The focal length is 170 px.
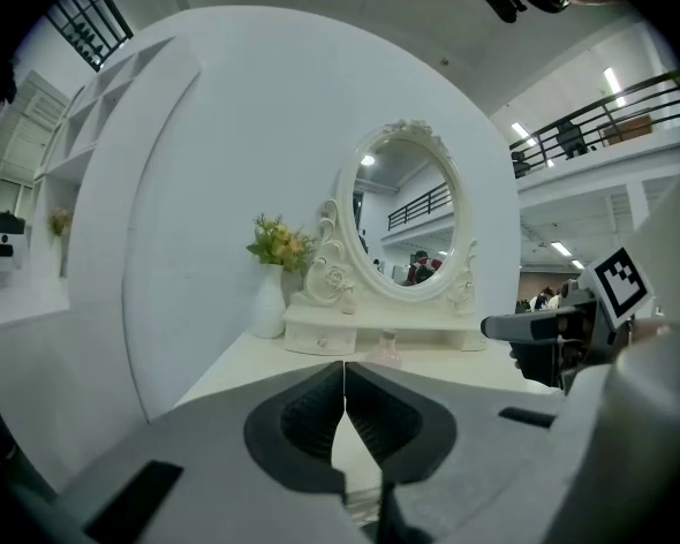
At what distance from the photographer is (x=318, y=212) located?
20.74 inches

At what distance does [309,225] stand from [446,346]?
0.61 metres

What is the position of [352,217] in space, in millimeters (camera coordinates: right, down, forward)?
(36, -165, 511)

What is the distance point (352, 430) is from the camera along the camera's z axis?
0.608 feet

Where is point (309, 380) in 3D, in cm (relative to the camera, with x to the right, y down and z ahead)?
(-1.5, 5.5, 7.8)

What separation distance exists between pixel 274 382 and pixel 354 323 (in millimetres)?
327

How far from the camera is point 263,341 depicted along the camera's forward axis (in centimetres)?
40.4

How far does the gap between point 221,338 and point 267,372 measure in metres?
0.31

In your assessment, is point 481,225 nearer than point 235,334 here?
No

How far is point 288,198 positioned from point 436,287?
22.61 inches

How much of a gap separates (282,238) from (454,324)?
1.873 feet

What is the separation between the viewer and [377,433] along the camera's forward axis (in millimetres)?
70

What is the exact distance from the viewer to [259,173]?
0.50 metres

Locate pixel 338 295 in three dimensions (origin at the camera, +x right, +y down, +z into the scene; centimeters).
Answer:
(-0.5, 6.9, 50.5)

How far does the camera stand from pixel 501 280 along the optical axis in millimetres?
658

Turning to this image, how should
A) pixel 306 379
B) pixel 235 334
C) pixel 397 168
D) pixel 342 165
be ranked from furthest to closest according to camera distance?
pixel 397 168 > pixel 342 165 > pixel 235 334 > pixel 306 379

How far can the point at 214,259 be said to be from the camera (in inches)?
18.86

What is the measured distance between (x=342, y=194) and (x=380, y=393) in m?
0.53

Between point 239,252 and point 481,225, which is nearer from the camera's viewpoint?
point 239,252

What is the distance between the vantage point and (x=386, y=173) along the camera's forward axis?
0.59 m

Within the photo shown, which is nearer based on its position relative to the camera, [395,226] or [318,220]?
[318,220]

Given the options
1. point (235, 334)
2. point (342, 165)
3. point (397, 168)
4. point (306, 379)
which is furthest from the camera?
point (397, 168)

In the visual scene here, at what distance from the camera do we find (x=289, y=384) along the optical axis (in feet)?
0.24
